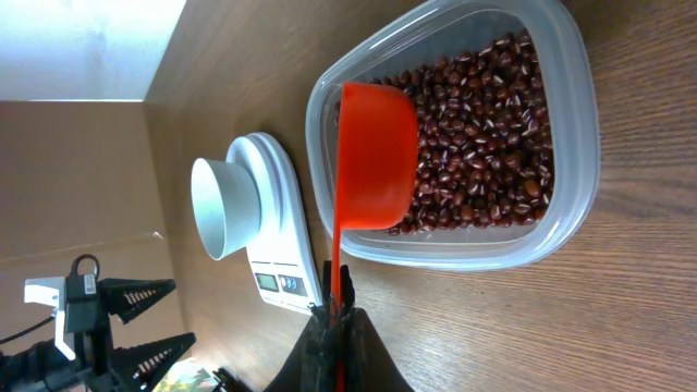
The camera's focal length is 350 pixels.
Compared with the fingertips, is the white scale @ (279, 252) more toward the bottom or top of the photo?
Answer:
Top.
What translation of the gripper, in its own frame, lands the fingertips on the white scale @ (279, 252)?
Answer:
8.1 centimeters left, 16.5 centimeters down, 28.3 centimeters forward.
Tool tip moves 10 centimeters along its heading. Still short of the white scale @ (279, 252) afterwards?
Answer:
Yes.
